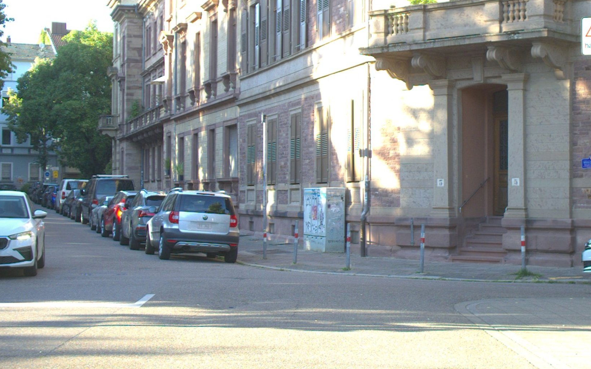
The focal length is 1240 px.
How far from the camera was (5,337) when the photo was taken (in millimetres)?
12573

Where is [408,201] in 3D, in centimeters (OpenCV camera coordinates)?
(260, 40, 2851)

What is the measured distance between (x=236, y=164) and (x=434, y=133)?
18.3 meters

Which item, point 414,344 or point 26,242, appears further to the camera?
point 26,242

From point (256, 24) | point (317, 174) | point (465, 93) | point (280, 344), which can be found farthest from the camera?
point (256, 24)

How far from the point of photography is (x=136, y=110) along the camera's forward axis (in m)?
75.9

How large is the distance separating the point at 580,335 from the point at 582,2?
13.2 m

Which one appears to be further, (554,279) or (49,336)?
(554,279)

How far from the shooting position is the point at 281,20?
39.2 metres

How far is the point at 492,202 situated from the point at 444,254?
68.5 inches

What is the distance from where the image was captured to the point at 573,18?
25346 millimetres

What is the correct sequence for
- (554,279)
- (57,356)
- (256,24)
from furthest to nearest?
(256,24)
(554,279)
(57,356)

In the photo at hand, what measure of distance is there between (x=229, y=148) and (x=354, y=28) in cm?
1568

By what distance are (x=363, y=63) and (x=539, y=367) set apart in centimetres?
2020

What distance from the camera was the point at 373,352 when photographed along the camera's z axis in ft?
38.2

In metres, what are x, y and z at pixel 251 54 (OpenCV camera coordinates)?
(-1.53, -4.50, 43.01)

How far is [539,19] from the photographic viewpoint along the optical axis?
24.8 m

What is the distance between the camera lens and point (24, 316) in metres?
14.7

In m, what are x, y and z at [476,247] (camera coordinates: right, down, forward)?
(4.02, 1.38, 27.55)

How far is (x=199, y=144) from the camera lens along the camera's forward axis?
172 feet

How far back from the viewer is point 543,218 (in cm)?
2589

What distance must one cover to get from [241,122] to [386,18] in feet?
56.5

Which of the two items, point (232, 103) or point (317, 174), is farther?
point (232, 103)
